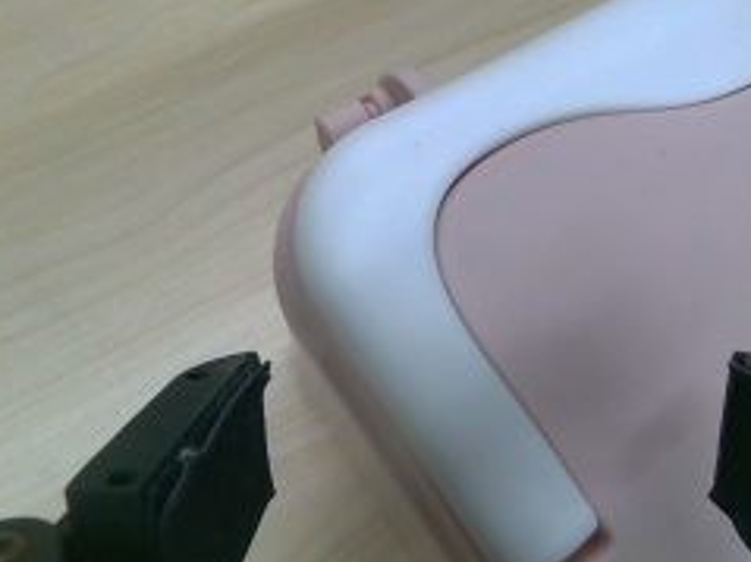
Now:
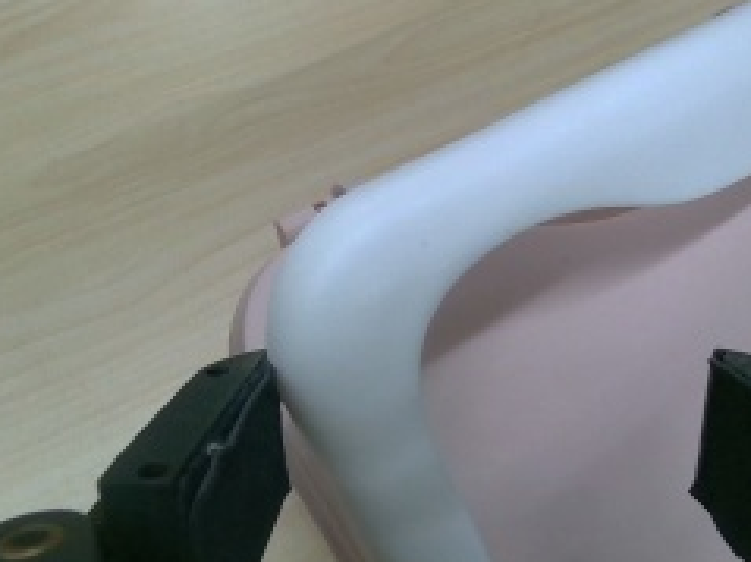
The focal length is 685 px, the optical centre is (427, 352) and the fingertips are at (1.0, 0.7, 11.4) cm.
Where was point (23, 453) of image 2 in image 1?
[41, 392]
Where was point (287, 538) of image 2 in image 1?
[326, 470]
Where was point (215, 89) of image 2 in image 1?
out of view
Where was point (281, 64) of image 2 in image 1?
out of view
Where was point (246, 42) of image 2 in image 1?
out of view
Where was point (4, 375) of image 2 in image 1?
[14, 309]
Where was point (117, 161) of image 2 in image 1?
[119, 69]
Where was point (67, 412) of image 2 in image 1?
[84, 348]
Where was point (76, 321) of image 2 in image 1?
[88, 249]
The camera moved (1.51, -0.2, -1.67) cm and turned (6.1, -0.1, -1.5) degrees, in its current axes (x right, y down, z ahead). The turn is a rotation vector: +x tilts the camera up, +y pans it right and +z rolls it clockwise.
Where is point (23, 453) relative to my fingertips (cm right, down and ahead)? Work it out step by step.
Match in image 1: (41, 392)
Lens distortion: small, but the parallax is too slight for a reliable depth
Estimated depth ≈ 25.0 cm
Right of the camera ≈ -14.9 cm
Down from the camera ≈ 3.7 cm
Offset = (right, down, depth) - fingertips = (-14.9, 3.7, 25.0) - (1.0, 0.7, 11.4) = (-15.9, 3.0, 13.6) cm
If I closed now, would that point be between the fingertips? no
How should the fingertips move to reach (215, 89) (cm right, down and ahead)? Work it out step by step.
Match in image 1: out of view, so can't triangulate
Estimated depth ≈ 30.2 cm
Right of the camera = (x - centre x) * depth / focal length = (215 - 427) * 30.2 / 685 = -9.3 cm
Down from the camera = (y - centre y) * depth / focal length = (89 - 352) * 30.2 / 685 = -11.6 cm
Offset = (right, down, depth) - fingertips = (-9.3, -11.6, 30.2) - (1.0, 0.7, 11.4) = (-10.3, -12.3, 18.8) cm
If I closed now, would that point be between the fingertips? no
